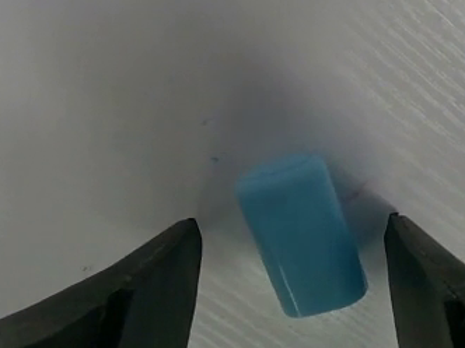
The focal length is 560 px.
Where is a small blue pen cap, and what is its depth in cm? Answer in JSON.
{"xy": [289, 203], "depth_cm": 13.8}
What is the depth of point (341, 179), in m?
0.149
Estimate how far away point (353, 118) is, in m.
0.143
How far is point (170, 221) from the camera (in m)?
0.156
